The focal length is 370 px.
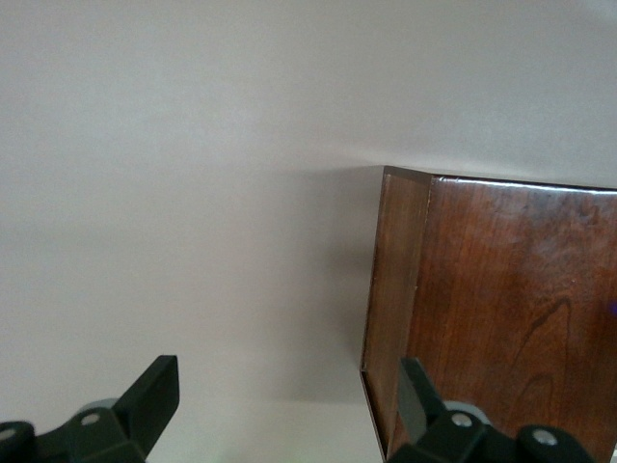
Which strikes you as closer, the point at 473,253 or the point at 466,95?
the point at 473,253

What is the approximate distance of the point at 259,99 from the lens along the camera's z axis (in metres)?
0.535

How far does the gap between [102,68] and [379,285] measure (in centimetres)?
49.7

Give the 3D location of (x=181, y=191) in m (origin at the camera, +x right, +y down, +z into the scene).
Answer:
(-0.195, -0.066, 0.560)

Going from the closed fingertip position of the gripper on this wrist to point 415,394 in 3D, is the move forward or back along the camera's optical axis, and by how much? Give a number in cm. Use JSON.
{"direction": "back", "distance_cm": 4.2}

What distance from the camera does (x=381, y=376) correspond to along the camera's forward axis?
1.594 feet

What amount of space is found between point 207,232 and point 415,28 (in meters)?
0.422

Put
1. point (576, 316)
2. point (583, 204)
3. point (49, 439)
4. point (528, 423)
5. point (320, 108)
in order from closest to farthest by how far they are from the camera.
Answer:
point (49, 439), point (583, 204), point (576, 316), point (528, 423), point (320, 108)

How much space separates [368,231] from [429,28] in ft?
0.985

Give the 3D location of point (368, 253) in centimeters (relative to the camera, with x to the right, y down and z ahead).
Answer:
(9.0, 2.8, 58.8)

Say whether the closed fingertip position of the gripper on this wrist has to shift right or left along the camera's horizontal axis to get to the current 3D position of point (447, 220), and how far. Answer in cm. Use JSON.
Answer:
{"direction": "right", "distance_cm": 14.3}

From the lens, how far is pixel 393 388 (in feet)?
1.398

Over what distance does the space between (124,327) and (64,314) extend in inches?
3.84

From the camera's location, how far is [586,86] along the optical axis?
0.544m

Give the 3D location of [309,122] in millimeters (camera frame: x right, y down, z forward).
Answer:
(-2, -164, 544)

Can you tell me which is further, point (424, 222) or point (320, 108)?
point (320, 108)

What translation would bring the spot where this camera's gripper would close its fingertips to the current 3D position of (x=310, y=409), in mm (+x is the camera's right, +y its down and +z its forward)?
(9, 239, 481)

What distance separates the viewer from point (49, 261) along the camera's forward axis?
0.577 m

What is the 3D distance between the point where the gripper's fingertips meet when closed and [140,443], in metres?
0.063

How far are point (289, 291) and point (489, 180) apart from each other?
34.5 cm

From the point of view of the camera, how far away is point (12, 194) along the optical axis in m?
0.553

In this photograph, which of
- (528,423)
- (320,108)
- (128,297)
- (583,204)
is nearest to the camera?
(583,204)

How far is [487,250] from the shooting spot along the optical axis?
0.372 meters

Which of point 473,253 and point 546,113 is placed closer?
point 473,253

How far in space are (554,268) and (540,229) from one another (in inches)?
1.82

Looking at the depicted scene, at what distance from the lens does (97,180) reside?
0.553 m

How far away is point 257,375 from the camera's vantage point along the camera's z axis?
62.8 centimetres
